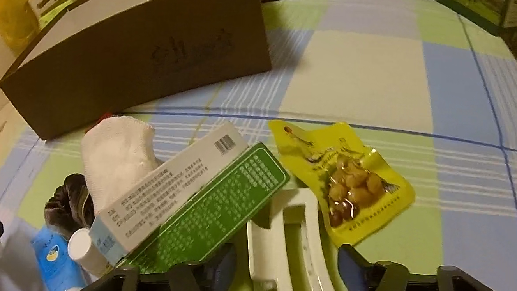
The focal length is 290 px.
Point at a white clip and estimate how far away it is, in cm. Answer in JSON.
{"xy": [268, 265], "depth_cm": 16.0}
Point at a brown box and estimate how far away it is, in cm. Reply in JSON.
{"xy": [182, 25], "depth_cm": 24.3}
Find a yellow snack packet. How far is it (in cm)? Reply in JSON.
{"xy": [359, 192], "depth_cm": 19.7}
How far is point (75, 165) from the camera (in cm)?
27.2
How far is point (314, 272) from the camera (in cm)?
15.6
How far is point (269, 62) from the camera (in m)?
0.30
